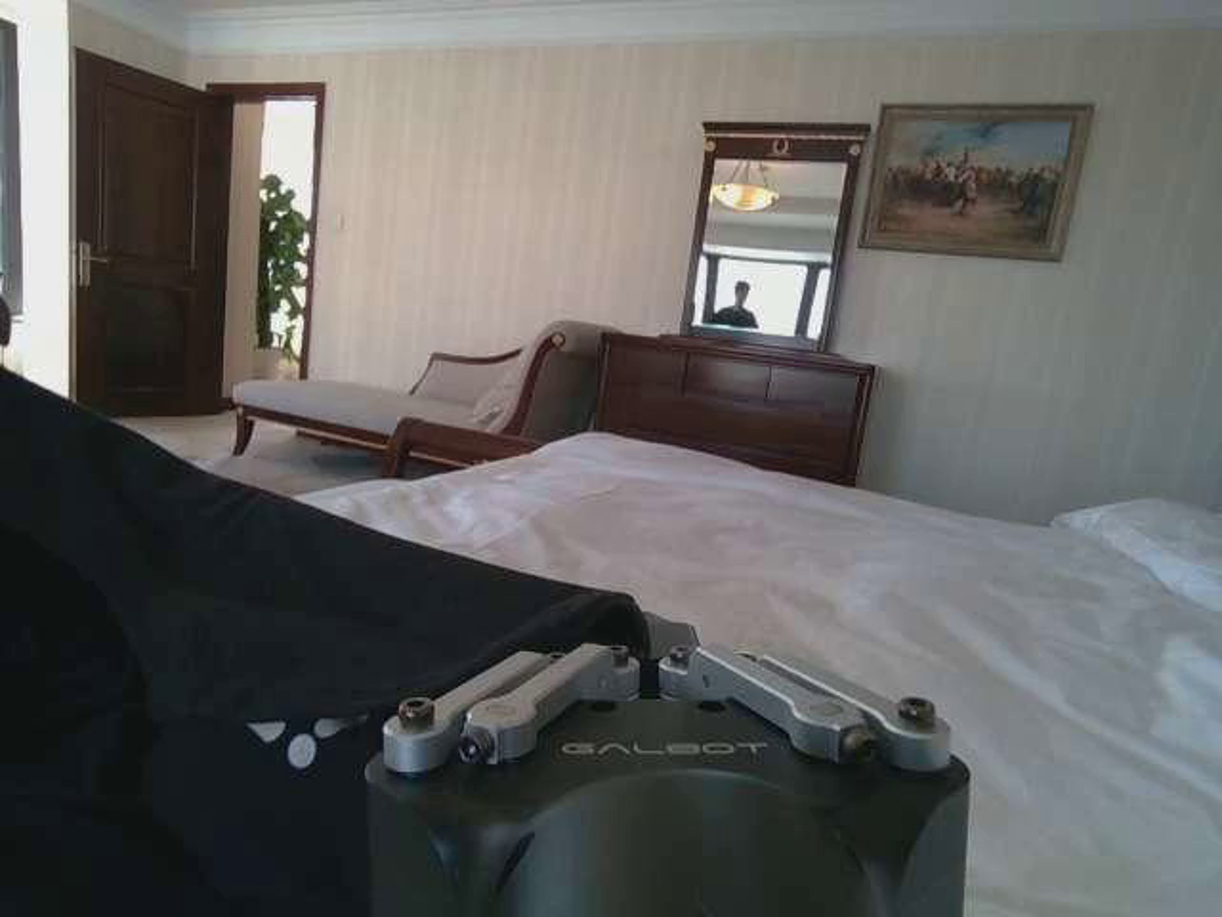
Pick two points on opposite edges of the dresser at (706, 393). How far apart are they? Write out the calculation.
Actual size ≈ 114.3 cm
Opposite edges: (600, 372), (864, 425)
Apparent size = sqrt((864 - 600)^2 + (425 - 372)^2) = 269 px
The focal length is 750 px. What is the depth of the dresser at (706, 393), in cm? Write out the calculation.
Depth = focal length * actual size / apparent size = 750 * 114.3 / 269 = 318.7 cm
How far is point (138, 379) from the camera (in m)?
4.43
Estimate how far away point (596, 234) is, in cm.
380.0
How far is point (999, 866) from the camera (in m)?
0.42
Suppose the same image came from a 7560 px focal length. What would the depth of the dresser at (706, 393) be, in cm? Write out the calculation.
Depth = focal length * actual size / apparent size = 7560 * 114.3 / 269 = 3212.3 cm
